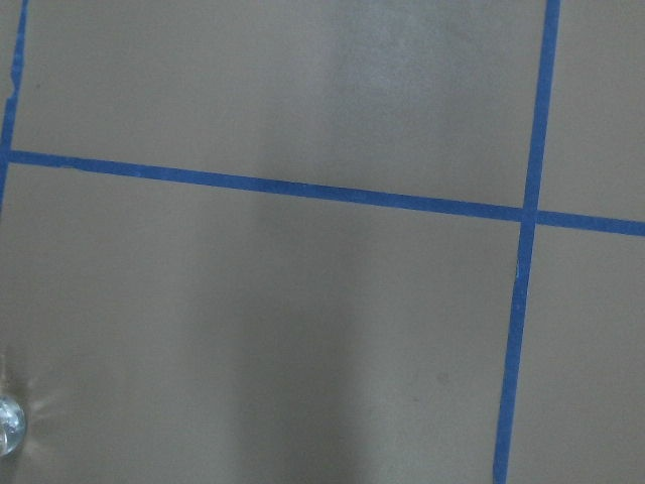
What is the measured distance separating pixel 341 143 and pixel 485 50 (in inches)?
4.86

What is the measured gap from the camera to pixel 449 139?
13.26 inches

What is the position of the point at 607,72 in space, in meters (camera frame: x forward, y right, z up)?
(0.330, 0.201, 0.120)

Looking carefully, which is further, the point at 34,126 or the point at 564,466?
the point at 34,126

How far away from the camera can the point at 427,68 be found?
1.117 ft

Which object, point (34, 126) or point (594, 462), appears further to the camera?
point (34, 126)

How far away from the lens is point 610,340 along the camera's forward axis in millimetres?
322

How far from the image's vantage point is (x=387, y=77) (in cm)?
34.3

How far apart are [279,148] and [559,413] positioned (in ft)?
0.896

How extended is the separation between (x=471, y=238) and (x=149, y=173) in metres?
0.243

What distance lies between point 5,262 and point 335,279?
0.256 meters

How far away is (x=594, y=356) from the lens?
32.2cm

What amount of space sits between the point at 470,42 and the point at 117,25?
269 millimetres

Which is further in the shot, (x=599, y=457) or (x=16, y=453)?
(x=16, y=453)

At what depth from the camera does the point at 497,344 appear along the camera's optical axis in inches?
12.90

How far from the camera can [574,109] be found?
331 millimetres

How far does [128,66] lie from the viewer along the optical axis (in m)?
0.360

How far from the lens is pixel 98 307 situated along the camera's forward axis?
0.353 m

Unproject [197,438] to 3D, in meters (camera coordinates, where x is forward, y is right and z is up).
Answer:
(0.342, -0.093, -0.145)

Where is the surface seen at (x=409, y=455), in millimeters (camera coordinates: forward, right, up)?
(329, 61, -152)

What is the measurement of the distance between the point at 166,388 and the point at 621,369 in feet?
1.060
